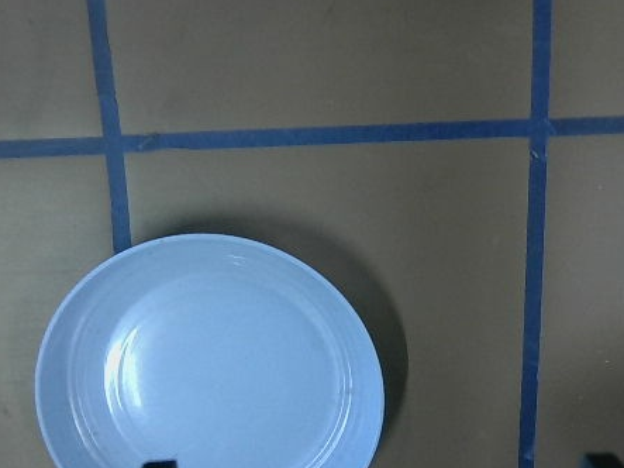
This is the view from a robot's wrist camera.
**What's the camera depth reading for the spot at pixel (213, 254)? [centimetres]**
Along the camera's viewing axis, the spot at pixel (213, 254) is 36.8 centimetres out.

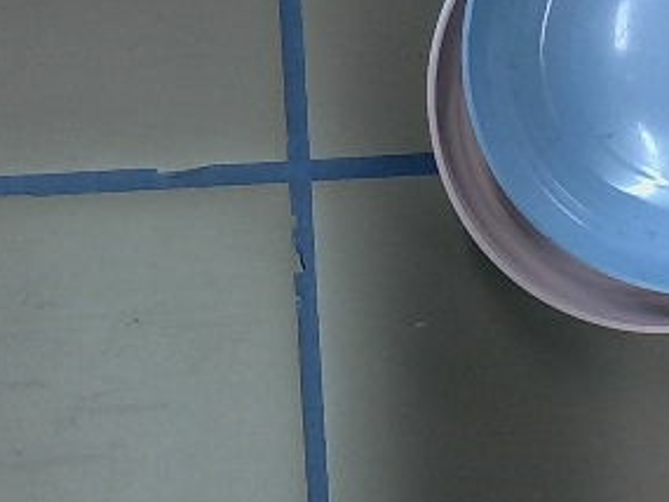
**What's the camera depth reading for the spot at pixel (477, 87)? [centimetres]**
Along the camera's viewing axis, the spot at pixel (477, 87) is 42.0 centimetres out.

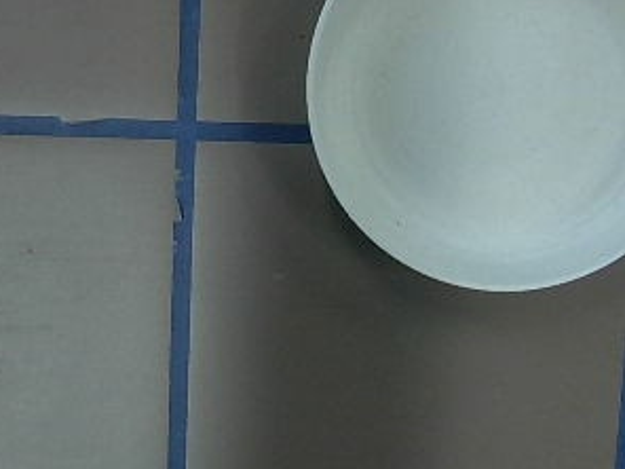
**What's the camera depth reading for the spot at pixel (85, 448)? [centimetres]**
Along the camera's viewing axis, the spot at pixel (85, 448) is 51.7 centimetres out.

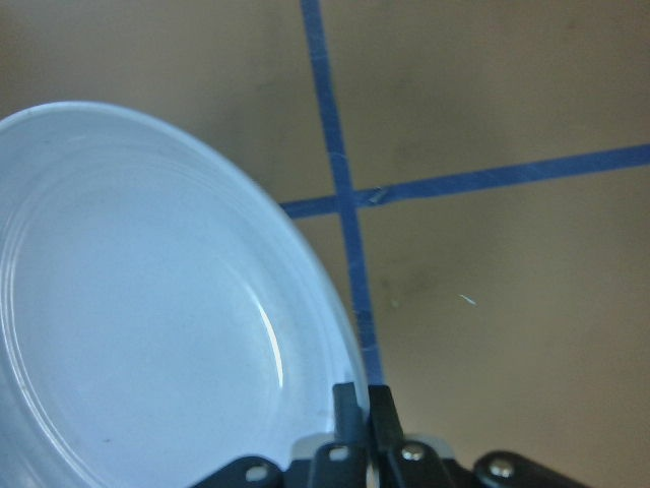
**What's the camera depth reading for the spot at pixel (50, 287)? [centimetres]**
Along the camera's viewing axis, the spot at pixel (50, 287) is 15.8 centimetres out.

